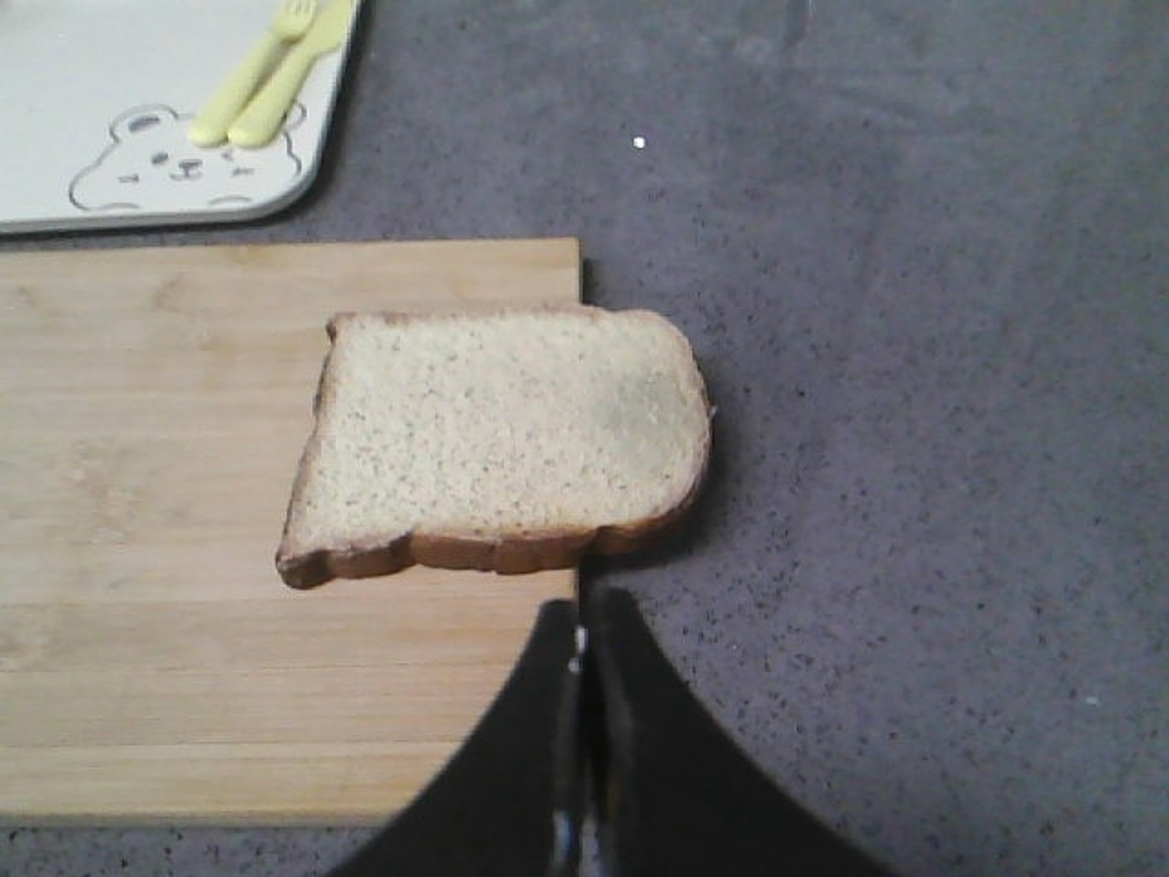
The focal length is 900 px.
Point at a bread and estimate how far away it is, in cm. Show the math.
Location: (497, 439)
Endpoints: (303, 452), (710, 435)
Size in pixels = sqrt((710 - 303)^2 + (452 - 435)^2) = 407 px
Physical size: about 13.6 cm
Depth = focal length * physical size / size in pixels = 900 * 13.6 / 407 = 30.1 cm
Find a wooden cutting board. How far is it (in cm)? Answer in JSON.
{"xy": [179, 689], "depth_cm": 27.0}
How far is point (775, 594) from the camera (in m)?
0.30
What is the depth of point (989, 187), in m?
0.42
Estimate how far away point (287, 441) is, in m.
0.33
